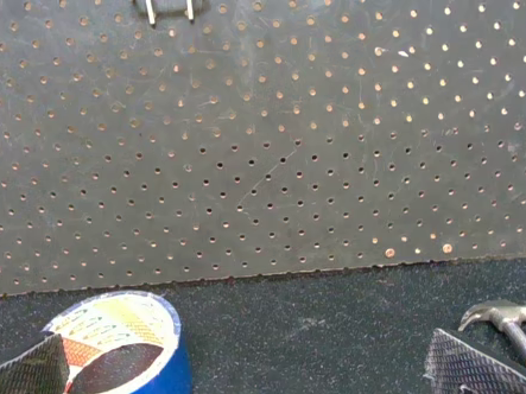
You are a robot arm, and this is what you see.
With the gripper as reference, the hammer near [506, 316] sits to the right.
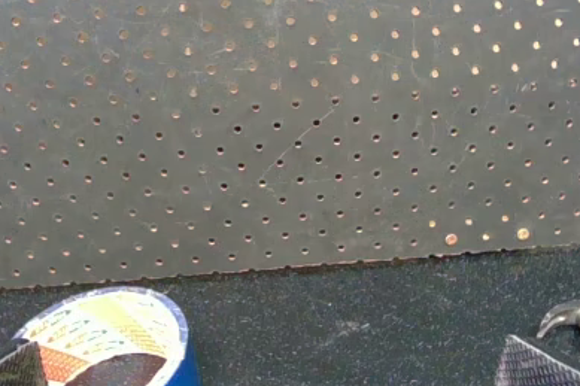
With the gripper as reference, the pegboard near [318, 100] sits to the right.
